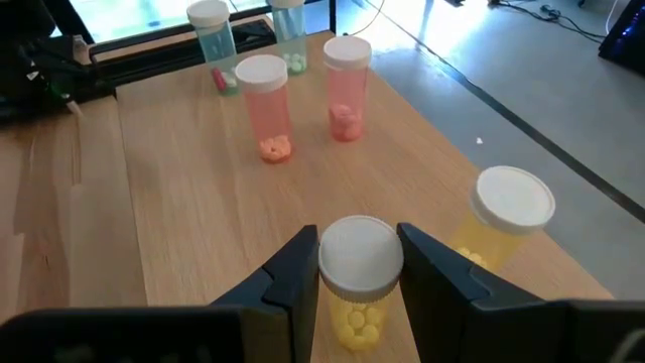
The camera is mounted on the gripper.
Quick one: in the image, is the yellow bottle at (511, 197) right of the pink bottle at (348, 49) or left of it?
A. left
B. right
Answer: B
With the gripper camera view in mind, would the pink bottle at (348, 49) be wider than 4 centimeters?
A. No
B. Yes
Answer: A
In terms of distance from the camera, is the white cap at (361, 250) closer or farther than the pink bottle at (348, 49)?
A. closer
B. farther
Answer: A
Which side is the yellow bottle at (511, 197) on compared to the white cap at (361, 250) in the image, right or left?
A. left
B. right
Answer: B
